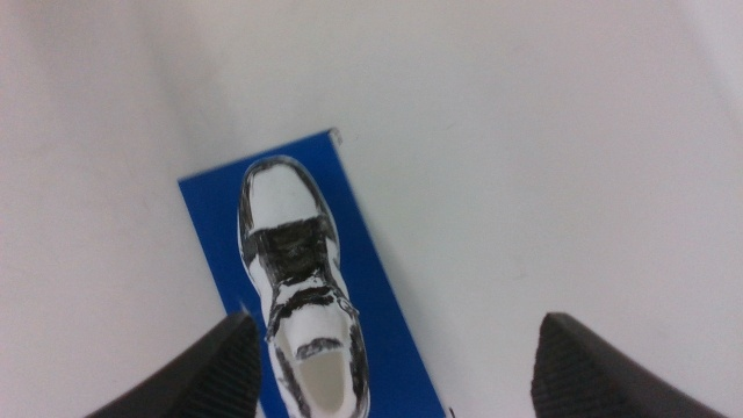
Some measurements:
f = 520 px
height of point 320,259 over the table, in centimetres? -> 5.7
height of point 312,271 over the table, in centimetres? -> 6.2
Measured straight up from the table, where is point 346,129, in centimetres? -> 0.0
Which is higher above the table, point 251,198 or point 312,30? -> point 251,198
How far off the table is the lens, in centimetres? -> 31.6
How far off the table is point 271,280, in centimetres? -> 5.9
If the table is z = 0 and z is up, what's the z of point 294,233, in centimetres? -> 5.8
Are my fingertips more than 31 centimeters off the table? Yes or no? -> No.
